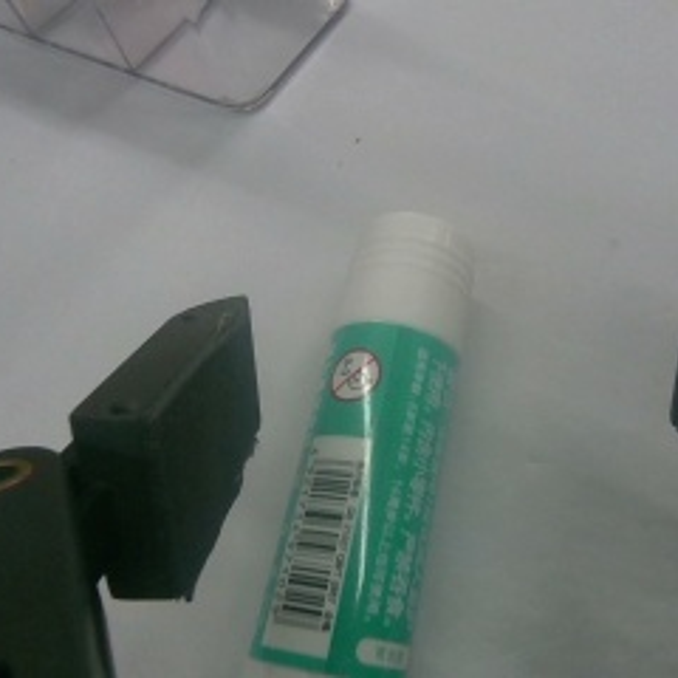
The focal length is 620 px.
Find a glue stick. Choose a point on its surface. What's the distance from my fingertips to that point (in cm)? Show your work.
Where the fingertips would meet: at (471, 374), depth ≈ 11.2 cm
Glue stick: at (343, 594), depth ≈ 9.0 cm
Ahead = object depth − fingertip depth = 9.0 − 11.2 = -2.2 cm
Right of the fingertips ≈ -2.1 cm
Down from the fingertips ≈ 3.1 cm
Straight-line distance = √(ahead² + right² + down²) = √((-2.2)² + (-2.1)² + 3.1²) = 4.3 cm
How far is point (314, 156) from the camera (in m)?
0.165
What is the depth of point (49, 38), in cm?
18.9
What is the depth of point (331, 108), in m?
0.174
